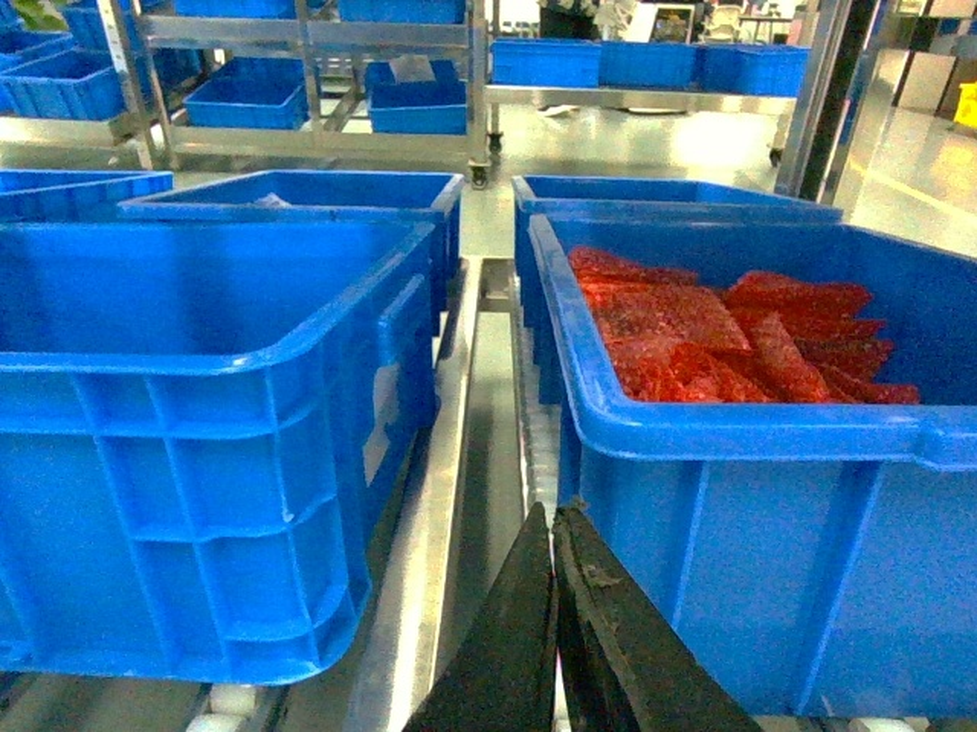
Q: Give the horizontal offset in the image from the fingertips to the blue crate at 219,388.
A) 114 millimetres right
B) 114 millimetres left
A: B) 114 millimetres left
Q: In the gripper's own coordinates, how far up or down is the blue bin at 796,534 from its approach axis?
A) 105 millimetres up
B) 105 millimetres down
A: B) 105 millimetres down
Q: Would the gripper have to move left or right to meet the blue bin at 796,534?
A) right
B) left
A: A) right
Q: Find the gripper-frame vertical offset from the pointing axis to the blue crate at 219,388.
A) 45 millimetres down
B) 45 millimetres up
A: A) 45 millimetres down
